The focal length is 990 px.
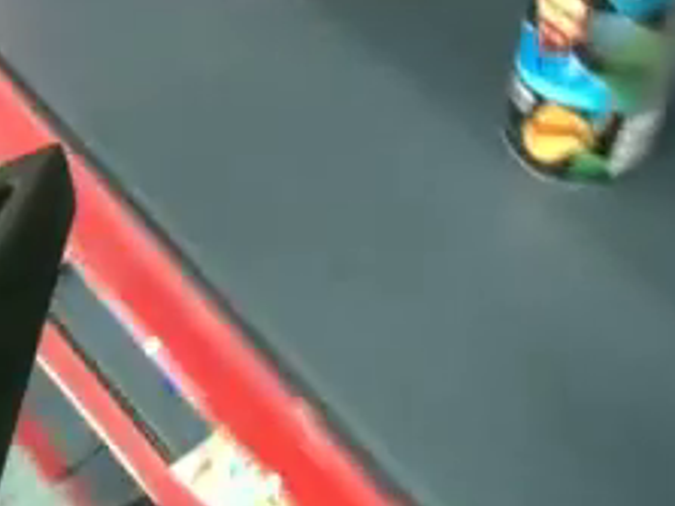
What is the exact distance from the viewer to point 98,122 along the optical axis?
1.482ft

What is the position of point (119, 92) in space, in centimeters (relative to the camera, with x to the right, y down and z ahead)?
(-9.9, -7.4, 46.4)

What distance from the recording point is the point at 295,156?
44.5cm

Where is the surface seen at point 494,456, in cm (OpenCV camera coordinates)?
(5.9, 7.4, 36.8)

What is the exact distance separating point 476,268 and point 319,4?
172 millimetres

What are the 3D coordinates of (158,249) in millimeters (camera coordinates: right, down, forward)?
(-72, -1, 416)

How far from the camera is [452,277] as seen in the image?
1.347 feet

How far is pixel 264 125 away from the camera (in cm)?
45.5

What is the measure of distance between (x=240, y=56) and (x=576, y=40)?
0.175 meters

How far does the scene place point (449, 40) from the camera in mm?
488

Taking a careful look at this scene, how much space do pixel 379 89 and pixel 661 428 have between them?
199 mm

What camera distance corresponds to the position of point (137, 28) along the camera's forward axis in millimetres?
487

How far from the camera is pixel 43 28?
1.592ft

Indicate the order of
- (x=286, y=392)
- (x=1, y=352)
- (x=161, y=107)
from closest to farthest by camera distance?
1. (x=1, y=352)
2. (x=286, y=392)
3. (x=161, y=107)

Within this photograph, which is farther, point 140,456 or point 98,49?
point 140,456

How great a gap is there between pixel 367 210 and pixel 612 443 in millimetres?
138

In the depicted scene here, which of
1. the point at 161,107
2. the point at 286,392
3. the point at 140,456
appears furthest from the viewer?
the point at 140,456

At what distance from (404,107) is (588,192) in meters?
0.093

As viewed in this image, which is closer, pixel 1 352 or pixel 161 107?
pixel 1 352

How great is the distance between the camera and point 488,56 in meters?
0.483

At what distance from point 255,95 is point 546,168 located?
0.137 m

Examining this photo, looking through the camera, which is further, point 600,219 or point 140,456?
point 140,456

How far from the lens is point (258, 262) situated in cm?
41.2
